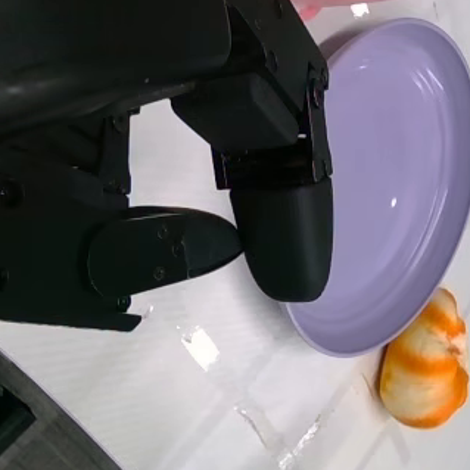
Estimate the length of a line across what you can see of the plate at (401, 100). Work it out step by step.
True size ≈ 20.2 cm
Edge pixels: (362, 353), (420, 20)
Size in the image = √((420 - 362)² + (353 - 20)²) = 338 px
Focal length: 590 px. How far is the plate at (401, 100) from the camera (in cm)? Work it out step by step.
Distance from the camera = focal length × true size / size in the image = 590 × 20.2 / 338 = 35.3 cm
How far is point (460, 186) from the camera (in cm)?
41.1
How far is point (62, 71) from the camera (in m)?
0.067
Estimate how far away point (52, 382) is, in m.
0.252
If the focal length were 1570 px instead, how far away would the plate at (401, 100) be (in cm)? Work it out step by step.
Distance from the camera = focal length × true size / size in the image = 1570 × 20.2 / 338 = 93.8 cm
